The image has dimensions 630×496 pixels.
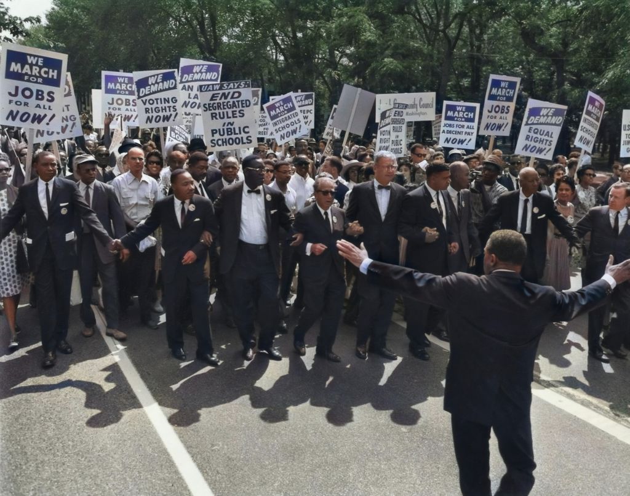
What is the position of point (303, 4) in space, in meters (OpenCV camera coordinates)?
(-0.65, -13.24, 36.25)

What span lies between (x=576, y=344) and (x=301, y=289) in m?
3.27

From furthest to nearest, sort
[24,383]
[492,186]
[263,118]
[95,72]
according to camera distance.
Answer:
[95,72] → [263,118] → [492,186] → [24,383]

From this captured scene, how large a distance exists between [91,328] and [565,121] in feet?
85.2

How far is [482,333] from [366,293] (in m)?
3.13

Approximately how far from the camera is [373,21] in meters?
31.8

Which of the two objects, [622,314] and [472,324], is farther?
[622,314]

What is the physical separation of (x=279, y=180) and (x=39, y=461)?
448 centimetres

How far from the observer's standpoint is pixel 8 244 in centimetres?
695

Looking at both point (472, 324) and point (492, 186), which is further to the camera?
point (492, 186)

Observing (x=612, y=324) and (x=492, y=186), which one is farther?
(x=492, y=186)

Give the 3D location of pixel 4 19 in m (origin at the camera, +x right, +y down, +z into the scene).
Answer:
(-9.47, -6.98, 20.33)

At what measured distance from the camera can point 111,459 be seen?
15.3 ft

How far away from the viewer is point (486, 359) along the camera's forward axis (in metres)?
3.62

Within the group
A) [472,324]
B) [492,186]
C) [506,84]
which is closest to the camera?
[472,324]

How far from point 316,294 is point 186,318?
1.79 m

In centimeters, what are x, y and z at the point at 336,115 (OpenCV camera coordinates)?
(41, -258, 1298)

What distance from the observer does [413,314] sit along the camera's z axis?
684 centimetres

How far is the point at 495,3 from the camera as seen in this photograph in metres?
28.9

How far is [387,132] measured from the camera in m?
12.9

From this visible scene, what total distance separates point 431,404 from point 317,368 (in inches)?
50.0

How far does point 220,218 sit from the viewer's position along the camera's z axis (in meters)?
6.82

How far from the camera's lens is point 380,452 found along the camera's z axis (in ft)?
15.8
